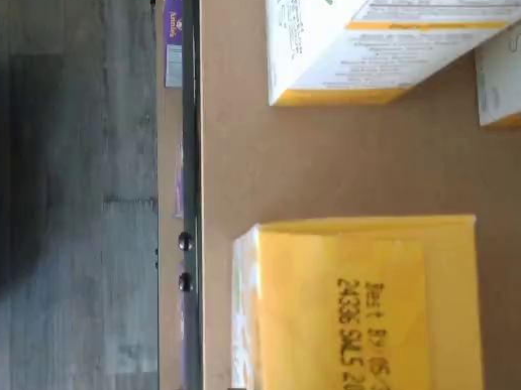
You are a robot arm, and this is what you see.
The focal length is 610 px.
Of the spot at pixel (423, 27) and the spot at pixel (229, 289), the spot at pixel (229, 289) is lower.
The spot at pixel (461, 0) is 11.1 cm above the shelf.
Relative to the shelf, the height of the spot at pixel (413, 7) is 10.6 cm.
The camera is 25.3 cm above the shelf.
